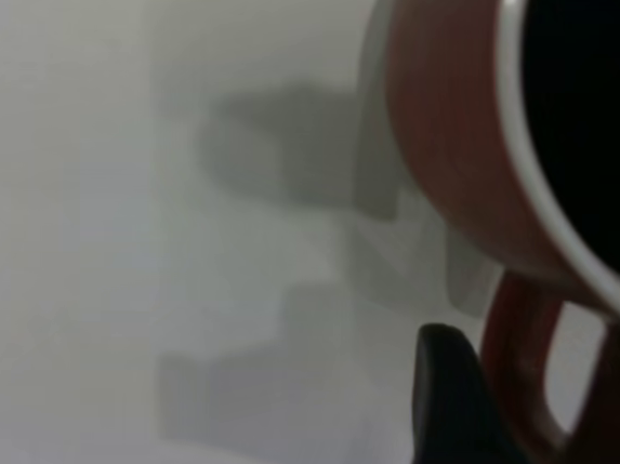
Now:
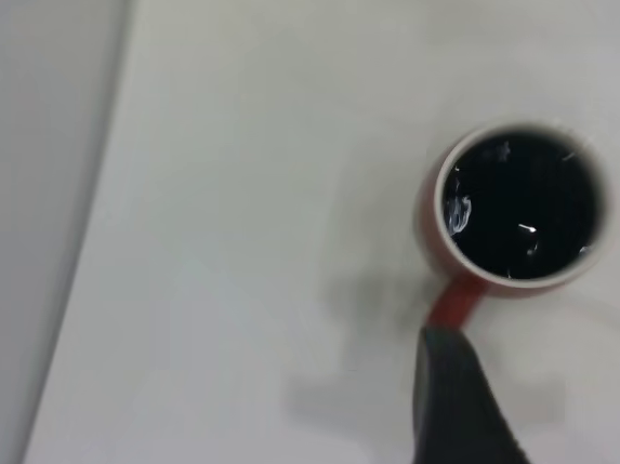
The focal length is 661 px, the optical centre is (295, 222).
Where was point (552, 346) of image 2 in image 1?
out of view
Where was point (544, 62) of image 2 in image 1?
out of view
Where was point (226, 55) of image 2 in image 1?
out of view
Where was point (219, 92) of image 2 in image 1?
out of view
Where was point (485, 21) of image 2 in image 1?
out of view
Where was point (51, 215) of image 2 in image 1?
out of view
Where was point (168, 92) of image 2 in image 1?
out of view
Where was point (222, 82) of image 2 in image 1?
out of view
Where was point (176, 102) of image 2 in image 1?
out of view
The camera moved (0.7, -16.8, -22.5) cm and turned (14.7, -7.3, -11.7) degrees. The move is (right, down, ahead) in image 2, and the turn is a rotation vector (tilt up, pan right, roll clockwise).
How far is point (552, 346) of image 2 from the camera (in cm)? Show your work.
Same point in image 1: out of view, so can't triangulate
Estimated depth ≈ 38.6 cm
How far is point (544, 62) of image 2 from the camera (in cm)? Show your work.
Same point in image 1: out of view, so can't triangulate
Estimated depth ≈ 39.3 cm
